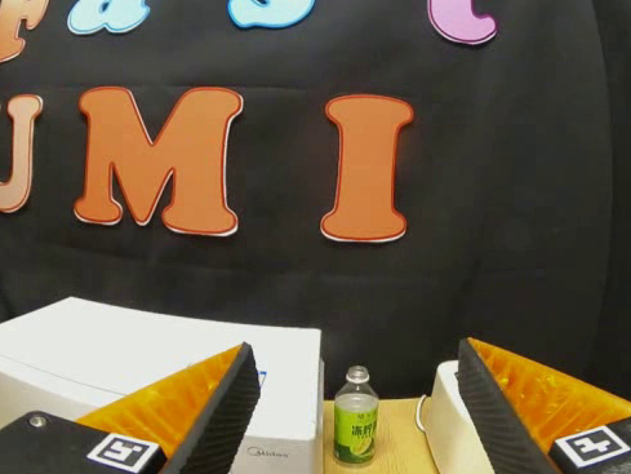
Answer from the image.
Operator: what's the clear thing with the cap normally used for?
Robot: holding a drink
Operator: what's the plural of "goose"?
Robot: geese
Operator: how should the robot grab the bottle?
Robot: gently around the middle, keeping it upright
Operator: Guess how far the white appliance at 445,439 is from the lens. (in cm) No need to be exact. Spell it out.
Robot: forty-eight centimetres
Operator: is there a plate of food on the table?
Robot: no, there's no plate of food in view.
